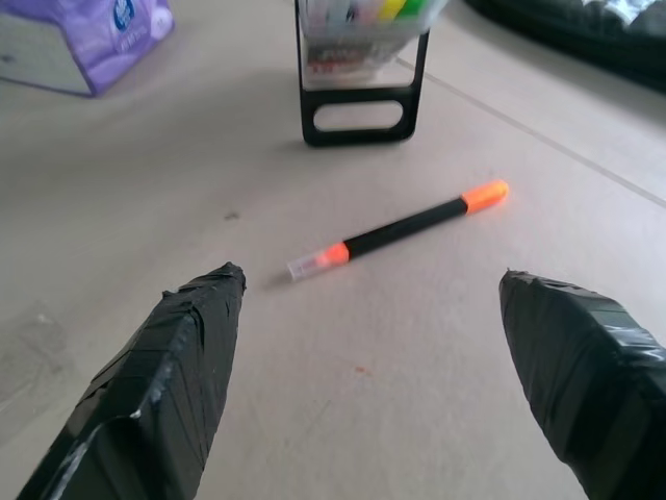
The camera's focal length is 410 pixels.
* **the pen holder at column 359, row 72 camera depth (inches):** 9.6
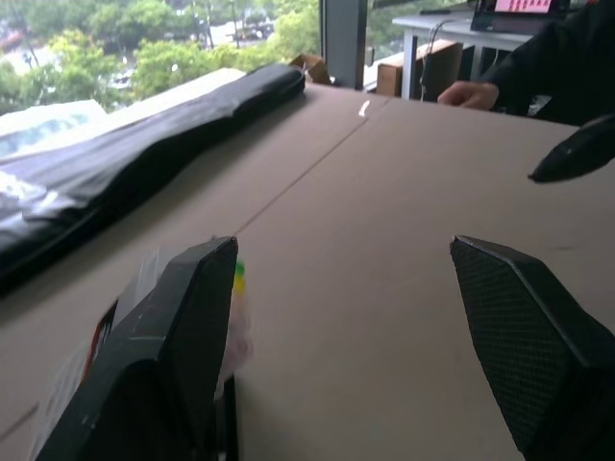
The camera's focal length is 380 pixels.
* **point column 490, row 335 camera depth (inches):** 3.2
